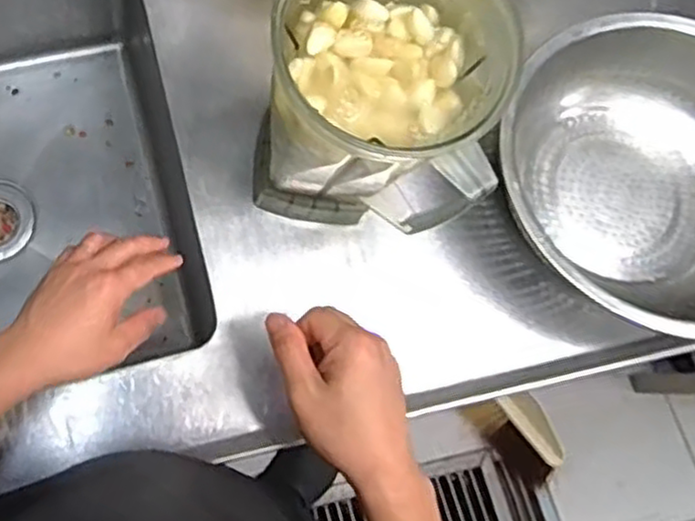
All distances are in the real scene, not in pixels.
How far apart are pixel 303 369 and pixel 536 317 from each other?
290 millimetres

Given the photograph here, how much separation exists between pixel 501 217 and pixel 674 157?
0.18 metres

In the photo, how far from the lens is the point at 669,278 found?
2.421ft

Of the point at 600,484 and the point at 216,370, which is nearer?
the point at 216,370

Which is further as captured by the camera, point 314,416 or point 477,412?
point 477,412

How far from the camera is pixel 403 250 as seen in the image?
694 mm

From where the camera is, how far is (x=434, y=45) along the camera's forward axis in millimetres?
490

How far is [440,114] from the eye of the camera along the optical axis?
47.8cm

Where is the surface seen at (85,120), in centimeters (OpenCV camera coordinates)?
(-40.0, -21.2, 98.8)

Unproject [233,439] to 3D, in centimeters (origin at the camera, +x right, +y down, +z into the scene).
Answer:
(-10.4, 15.1, 62.0)

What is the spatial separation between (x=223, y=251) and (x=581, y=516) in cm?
121.0

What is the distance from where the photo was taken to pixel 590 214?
2.444 feet

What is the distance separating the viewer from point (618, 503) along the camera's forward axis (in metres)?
1.62

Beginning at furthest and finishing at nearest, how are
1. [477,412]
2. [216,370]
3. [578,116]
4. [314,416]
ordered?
[477,412]
[578,116]
[216,370]
[314,416]

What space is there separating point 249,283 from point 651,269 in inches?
14.70

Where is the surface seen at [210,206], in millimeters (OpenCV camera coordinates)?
(-133, -52, 653)

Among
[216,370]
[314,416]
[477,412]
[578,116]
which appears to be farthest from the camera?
[477,412]

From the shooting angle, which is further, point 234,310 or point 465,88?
point 234,310

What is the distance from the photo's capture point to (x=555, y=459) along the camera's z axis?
153.4 centimetres

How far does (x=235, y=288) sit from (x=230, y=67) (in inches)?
8.92

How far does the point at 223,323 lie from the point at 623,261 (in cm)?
38.1

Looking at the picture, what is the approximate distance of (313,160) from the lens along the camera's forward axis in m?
0.49

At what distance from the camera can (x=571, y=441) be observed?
1665 mm
